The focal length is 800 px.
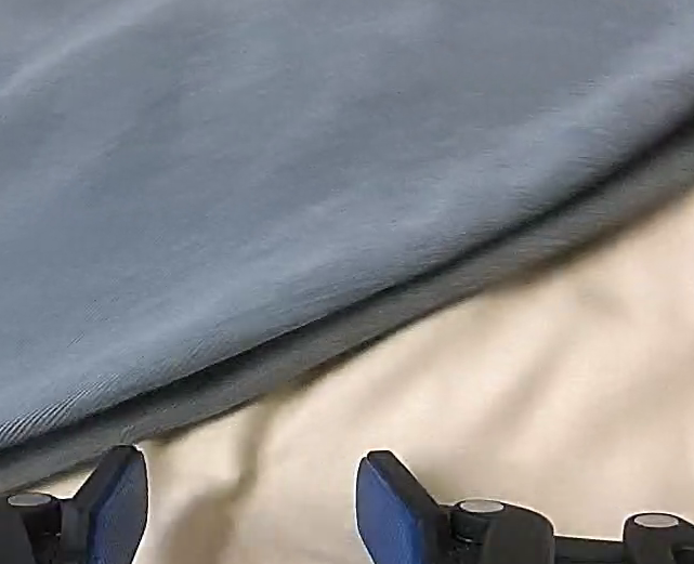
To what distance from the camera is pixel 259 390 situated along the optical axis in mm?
194

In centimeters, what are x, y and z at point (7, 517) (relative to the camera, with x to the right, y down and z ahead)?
(-3.9, 2.8, 8.5)

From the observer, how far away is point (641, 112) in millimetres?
180

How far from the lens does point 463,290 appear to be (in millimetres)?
191

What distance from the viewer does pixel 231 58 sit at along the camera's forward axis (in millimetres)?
244

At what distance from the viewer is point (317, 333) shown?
0.633 ft

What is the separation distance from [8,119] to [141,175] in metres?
0.07

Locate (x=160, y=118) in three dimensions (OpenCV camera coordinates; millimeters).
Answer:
(-57, -50, 240)

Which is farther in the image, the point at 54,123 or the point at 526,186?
the point at 54,123

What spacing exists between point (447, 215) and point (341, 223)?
0.03 m

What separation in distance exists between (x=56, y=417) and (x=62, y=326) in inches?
1.15

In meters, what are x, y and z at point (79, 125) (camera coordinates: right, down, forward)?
(-0.085, -0.051, 0.247)

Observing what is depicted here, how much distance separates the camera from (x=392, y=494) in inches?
4.46

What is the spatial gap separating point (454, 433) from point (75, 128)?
0.507ft

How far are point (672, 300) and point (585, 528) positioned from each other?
0.06m

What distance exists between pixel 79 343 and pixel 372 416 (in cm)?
7.9

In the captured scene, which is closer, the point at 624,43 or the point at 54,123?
the point at 624,43

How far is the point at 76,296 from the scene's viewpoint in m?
0.21

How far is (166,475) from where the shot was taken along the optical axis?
0.19 metres

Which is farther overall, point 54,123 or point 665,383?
point 54,123

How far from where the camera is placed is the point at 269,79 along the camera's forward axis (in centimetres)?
23.3
